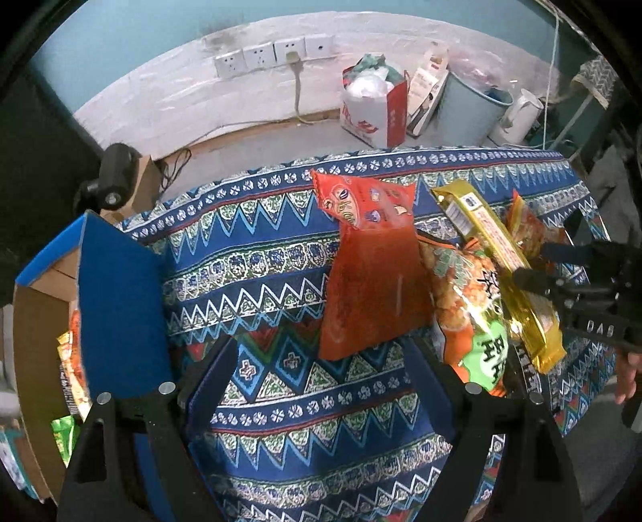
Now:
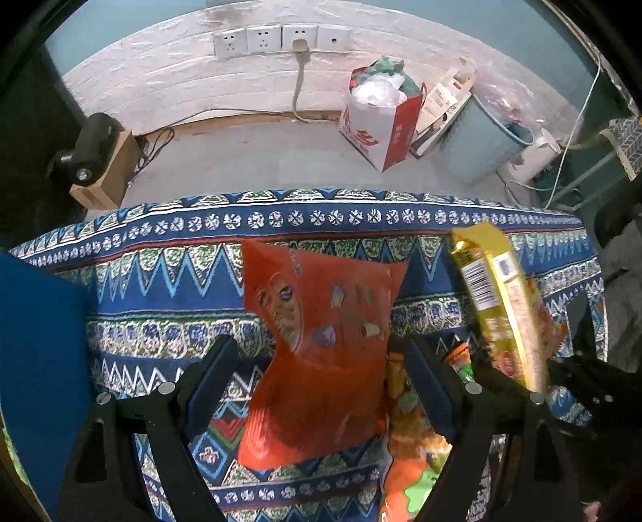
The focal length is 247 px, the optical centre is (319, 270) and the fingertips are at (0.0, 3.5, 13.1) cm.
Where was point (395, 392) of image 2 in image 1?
[430, 263]
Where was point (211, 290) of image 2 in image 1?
[282, 225]
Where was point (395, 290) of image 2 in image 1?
[411, 196]
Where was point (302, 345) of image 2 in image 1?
[360, 221]
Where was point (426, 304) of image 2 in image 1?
[439, 220]
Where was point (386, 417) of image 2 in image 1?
[429, 296]
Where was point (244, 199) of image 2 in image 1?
[296, 163]
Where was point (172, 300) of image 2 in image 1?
[252, 236]
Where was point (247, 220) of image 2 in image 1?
[301, 176]
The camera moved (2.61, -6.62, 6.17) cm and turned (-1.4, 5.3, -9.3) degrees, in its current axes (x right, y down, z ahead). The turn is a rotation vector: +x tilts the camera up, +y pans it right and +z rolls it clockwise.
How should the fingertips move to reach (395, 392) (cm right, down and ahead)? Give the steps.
Match in image 1: (430, 263)
Lens distortion: too large to triangulate
Estimated depth ~ 11.9 cm
Right of the camera ~ 4.2 cm
Down from the camera ~ 6.7 cm
From the fingertips = (right, down, depth) - fingertips = (4.2, 6.7, 11.9) - (0.0, 3.5, 13.1) = (4.2, 3.2, -1.2) cm
If I closed now, would that point be between the fingertips? no
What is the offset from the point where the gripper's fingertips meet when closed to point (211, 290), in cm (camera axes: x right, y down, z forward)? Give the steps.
Match in image 1: (282, 225)
Lens distortion: small
Corrected for the turn = (282, 225) rotated by (1.4, -5.3, 9.3) degrees = (267, 211)
Parallax in y = 211 - 290 = -79 px
Pixels from centre = 211 - 270 = -59 px
Depth = (focal length * move down - pixels from centre * move ahead) / parallax = (247 * (-6.62) - (-59) * 6.17) / (-79) = (-1635.14 - (-364.03)) / (-79) = -1271.11 / (-79) = 16.1 cm
Right of the camera ~ -7.6 cm
Down from the camera ~ 1.5 cm
From the fingertips = (right, down, depth) - fingertips = (-7.6, 1.5, 16.1) - (0.0, 3.5, 13.1) = (-7.6, -2.0, 3.0) cm
If I closed now, would that point be between the fingertips? no
